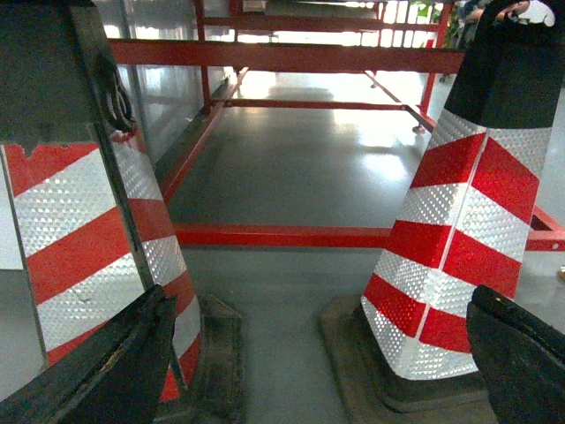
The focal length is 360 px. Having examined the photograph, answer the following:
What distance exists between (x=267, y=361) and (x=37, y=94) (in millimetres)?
608

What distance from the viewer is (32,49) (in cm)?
32.5

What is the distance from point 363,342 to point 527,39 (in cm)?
58.7

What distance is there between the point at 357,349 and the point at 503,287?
1.049ft

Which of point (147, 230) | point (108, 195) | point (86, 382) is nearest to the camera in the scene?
point (86, 382)

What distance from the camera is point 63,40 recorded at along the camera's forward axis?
12.87 inches

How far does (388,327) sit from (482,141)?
345 mm

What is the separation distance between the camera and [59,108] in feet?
1.136

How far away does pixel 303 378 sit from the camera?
70.7cm

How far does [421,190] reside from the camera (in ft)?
1.834

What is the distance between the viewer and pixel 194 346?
61.0cm

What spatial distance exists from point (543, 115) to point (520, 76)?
0.065 metres

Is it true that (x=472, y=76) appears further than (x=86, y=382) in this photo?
Yes

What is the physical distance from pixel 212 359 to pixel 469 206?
51.4 cm

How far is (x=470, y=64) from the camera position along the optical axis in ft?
1.542

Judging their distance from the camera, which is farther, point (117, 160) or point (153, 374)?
point (117, 160)

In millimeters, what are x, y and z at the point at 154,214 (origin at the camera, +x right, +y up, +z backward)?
(-191, 9, -503)

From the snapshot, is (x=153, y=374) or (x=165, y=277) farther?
(x=165, y=277)

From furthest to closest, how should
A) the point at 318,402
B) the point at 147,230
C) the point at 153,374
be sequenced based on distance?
the point at 318,402
the point at 147,230
the point at 153,374

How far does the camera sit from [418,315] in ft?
1.840

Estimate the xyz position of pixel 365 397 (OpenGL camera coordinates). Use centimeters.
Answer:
(13.6, -32.4, -65.2)

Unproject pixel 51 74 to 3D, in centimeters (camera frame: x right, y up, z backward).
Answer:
(-22.5, 13.8, -33.4)

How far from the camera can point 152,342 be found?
0.087 m
